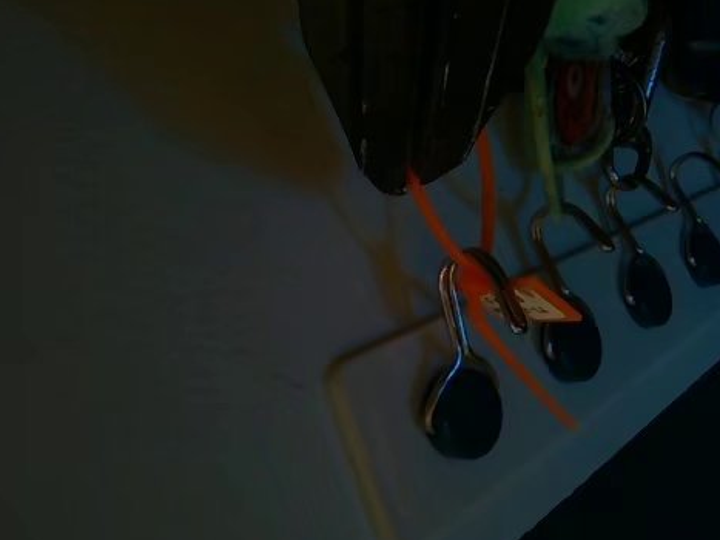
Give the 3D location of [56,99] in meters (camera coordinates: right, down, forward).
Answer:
(-0.046, -0.026, 0.091)

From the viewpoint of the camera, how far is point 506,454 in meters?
0.139

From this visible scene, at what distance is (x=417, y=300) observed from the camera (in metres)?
0.129

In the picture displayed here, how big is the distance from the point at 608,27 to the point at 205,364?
101mm

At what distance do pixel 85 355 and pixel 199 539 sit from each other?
1.35 inches

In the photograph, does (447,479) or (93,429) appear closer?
(93,429)

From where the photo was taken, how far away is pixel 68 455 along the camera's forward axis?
87 millimetres

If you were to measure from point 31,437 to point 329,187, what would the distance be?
0.216ft

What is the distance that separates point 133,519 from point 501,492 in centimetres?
8.1

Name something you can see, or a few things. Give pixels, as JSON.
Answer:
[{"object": "orange cord", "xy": [483, 278]}]

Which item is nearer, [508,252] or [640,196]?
[508,252]

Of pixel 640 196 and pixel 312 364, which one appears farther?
pixel 640 196

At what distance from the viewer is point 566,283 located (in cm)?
15.9

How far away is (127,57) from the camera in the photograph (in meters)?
0.098

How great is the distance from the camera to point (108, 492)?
0.295 ft

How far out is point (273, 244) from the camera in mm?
111

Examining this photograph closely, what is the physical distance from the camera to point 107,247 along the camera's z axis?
94mm

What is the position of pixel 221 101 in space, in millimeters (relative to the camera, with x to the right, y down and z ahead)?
(-25, -30, 107)
